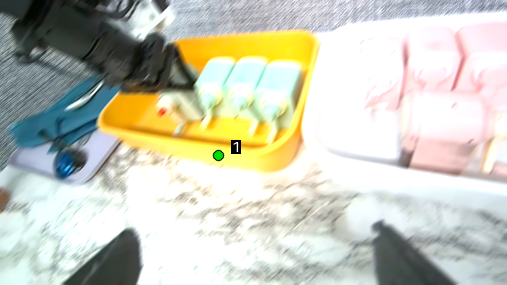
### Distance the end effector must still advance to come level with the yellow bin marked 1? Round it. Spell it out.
Eight inches

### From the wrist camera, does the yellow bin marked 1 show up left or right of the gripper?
Left

